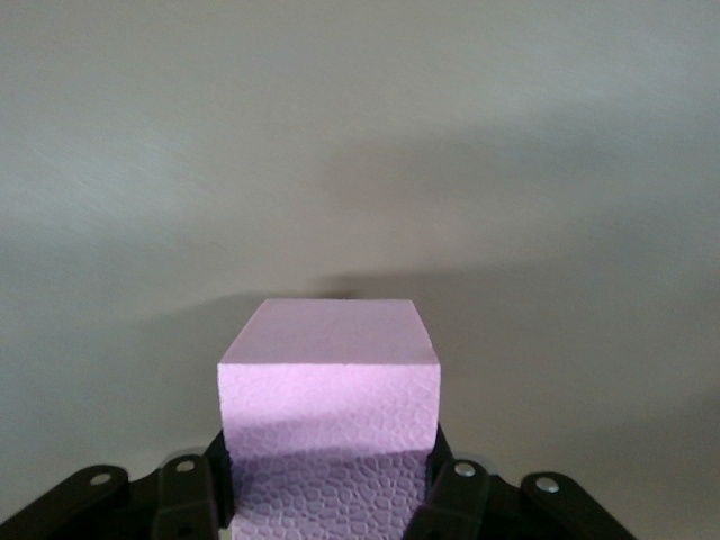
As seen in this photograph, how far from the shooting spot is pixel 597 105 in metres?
0.208

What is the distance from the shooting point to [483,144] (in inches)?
8.23

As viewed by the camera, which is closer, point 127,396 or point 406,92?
point 406,92

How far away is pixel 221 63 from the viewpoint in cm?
19.4

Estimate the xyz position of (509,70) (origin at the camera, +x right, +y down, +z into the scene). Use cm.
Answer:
(6.8, -9.5, 20.2)

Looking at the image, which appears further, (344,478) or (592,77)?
(592,77)

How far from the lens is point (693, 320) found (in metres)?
0.236

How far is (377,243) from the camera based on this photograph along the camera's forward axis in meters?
0.217

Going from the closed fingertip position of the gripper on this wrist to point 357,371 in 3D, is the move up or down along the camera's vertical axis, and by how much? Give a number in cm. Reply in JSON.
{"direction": "up", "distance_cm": 3.7}

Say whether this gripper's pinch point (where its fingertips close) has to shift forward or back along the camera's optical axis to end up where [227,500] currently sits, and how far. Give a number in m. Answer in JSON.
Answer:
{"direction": "back", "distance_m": 0.042}

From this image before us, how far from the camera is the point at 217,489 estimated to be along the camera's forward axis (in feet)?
0.383

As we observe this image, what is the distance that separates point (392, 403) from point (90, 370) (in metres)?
0.184

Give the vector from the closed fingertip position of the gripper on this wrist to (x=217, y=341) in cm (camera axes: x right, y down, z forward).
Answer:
(-6.4, -2.8, 5.9)

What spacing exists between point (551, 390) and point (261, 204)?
0.185 meters

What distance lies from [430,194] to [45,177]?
0.181 m

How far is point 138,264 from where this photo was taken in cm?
21.2

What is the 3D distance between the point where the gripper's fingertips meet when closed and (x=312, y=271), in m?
0.085

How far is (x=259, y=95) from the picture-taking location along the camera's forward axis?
19.8 centimetres

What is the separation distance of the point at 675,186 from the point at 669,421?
5.30 inches

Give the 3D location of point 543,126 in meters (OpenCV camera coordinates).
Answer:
(0.087, -0.071, 0.209)

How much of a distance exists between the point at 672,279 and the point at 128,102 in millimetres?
285

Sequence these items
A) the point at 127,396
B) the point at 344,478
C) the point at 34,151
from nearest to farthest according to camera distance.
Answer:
the point at 344,478, the point at 34,151, the point at 127,396

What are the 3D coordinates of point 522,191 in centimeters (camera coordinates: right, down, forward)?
(7.9, -4.1, 21.5)

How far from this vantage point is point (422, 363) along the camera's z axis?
11.4cm

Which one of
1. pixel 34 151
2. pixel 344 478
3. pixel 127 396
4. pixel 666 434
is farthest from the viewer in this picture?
pixel 666 434

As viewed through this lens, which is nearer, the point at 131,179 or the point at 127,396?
the point at 131,179

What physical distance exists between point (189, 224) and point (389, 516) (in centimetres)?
15.6
